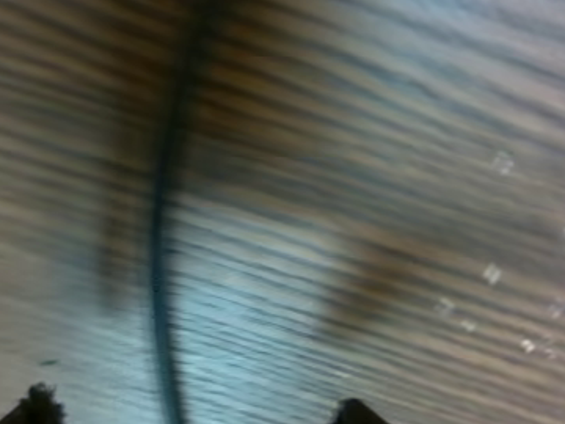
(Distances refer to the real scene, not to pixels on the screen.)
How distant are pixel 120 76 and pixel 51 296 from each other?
0.170 feet

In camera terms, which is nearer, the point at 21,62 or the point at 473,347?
the point at 21,62

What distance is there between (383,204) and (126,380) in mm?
72

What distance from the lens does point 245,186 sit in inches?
3.91

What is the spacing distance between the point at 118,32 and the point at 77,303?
0.06 m

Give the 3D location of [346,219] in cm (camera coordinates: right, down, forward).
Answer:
(1.2, 0.1, 10.2)

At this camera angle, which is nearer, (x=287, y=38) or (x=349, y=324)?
(x=287, y=38)

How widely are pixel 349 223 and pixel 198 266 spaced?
0.105ft

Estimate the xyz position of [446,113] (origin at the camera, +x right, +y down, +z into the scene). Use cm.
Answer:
(2.8, -1.7, 9.5)

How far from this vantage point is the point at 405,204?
10.2cm

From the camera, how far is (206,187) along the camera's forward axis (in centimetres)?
9.9

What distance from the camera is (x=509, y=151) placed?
0.10 metres

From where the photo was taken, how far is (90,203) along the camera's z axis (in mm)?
100

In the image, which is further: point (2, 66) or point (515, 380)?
point (515, 380)

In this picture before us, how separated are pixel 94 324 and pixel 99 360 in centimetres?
1.0

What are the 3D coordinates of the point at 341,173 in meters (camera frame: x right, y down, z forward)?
(0.011, -0.007, 0.099)

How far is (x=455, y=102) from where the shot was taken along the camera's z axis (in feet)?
0.31

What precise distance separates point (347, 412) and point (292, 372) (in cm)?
2.7

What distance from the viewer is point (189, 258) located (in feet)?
0.34

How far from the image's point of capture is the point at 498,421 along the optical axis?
12.2cm

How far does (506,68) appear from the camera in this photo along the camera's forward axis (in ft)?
0.30
